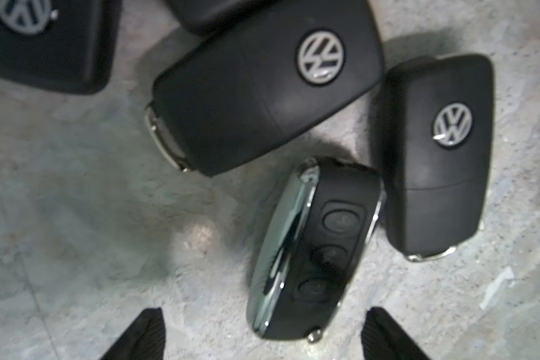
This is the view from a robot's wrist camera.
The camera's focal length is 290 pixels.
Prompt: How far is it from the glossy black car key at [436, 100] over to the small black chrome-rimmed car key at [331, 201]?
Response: Straight line: 1.7 inches.

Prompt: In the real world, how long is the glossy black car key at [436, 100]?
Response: Roughly 2.6 inches.

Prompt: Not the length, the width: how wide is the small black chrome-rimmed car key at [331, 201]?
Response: Approximately 1.3 inches.

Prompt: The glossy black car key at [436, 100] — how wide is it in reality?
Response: Approximately 1.4 inches.

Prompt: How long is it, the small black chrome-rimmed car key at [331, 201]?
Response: Roughly 2.6 inches at its longest.

